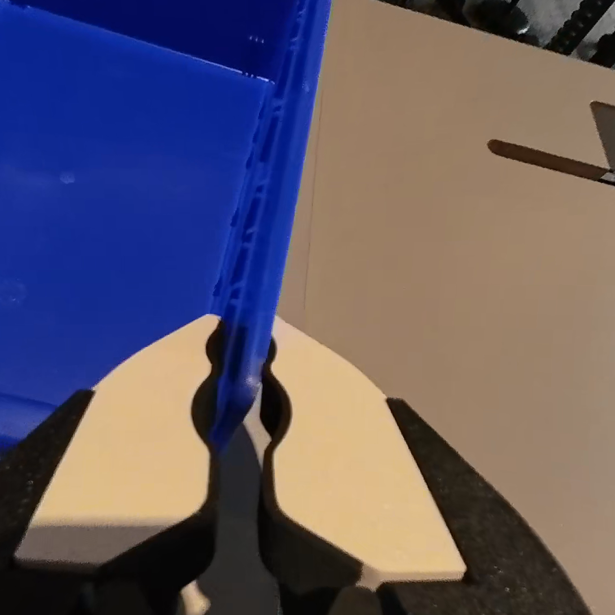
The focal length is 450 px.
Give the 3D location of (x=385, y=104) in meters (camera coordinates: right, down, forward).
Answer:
(0.057, -0.161, 0.401)

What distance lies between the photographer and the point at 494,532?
2.71 inches

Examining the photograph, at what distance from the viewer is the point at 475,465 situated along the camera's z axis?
0.26 metres

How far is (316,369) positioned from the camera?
101mm

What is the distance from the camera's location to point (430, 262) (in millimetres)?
325

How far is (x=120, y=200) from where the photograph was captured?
24.1 centimetres

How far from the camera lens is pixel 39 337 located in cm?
19.0

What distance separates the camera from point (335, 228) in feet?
1.02

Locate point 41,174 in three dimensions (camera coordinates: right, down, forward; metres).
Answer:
(-0.145, -0.071, 0.233)

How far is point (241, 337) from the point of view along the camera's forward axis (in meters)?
0.13

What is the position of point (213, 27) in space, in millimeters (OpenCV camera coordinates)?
(-65, -177, 304)

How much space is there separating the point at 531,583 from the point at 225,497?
144 mm

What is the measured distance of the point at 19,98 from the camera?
0.25 m
